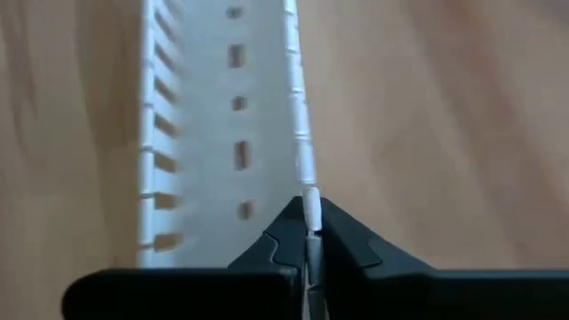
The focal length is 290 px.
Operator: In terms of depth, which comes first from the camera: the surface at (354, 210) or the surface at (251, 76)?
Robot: Looks like the surface at (354, 210).
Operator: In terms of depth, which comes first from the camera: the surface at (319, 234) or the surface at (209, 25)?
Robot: Looks like the surface at (319, 234).
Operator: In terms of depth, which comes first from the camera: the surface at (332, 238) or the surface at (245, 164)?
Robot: Looks like the surface at (332, 238).
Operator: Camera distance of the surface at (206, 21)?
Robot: Looks like 16.6 centimeters.
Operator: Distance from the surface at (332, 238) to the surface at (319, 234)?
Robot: About 1.2 centimeters.
